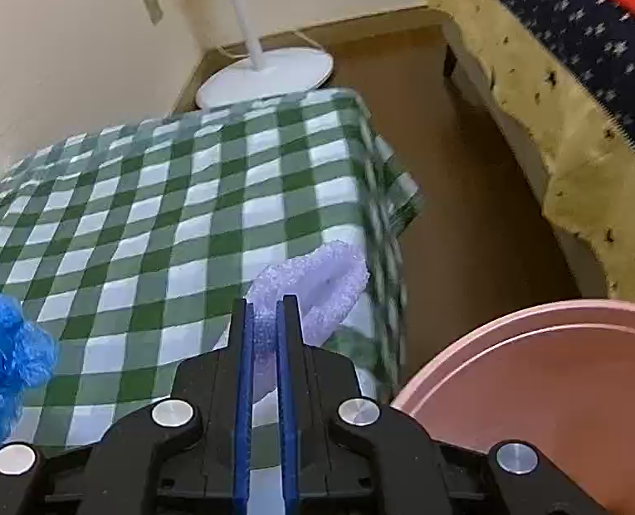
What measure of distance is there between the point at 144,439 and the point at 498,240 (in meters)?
0.836

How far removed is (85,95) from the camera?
838 millimetres

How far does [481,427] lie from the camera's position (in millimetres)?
317

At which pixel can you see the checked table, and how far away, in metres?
(139, 228), 0.437 metres

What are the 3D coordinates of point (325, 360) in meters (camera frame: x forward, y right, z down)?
(0.103, 0.002, 0.021)

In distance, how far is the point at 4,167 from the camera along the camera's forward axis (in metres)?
0.609

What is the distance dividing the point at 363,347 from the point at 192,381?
8.43 inches

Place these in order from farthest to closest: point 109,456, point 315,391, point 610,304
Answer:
1. point 610,304
2. point 315,391
3. point 109,456

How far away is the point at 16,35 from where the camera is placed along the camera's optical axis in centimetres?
63.6

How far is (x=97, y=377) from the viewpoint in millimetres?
317

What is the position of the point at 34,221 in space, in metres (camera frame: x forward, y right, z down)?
(0.488, -0.302, -0.033)

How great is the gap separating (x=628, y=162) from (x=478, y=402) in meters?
0.221

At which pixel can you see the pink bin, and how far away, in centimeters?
[596,435], 32.0 centimeters

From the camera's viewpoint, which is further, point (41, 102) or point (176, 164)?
point (41, 102)

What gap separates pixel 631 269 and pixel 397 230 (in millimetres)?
279

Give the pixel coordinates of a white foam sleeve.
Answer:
(314, 282)

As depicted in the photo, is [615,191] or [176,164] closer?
[615,191]

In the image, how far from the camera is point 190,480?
71 mm

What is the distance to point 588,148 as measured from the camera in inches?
15.84

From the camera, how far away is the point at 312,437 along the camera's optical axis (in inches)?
3.24
